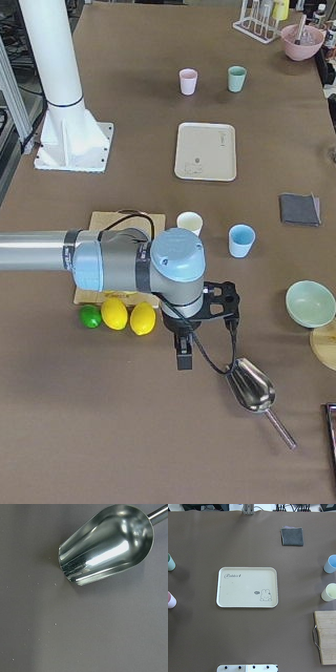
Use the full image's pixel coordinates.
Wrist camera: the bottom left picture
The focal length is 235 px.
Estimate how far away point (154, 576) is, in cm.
38.4
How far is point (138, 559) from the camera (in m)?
0.349
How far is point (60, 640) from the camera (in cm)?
37.0
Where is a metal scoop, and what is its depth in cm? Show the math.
Position in the image: (106, 543)
Endpoints: (116, 504), (150, 551)
Apparent size = sqrt((150 - 116)**2 + (551 - 504)**2) = 58 px
True size ~ 8.5 cm
Depth = focal length * true size / apparent size = 235 * 8.5 / 58 = 34.4 cm
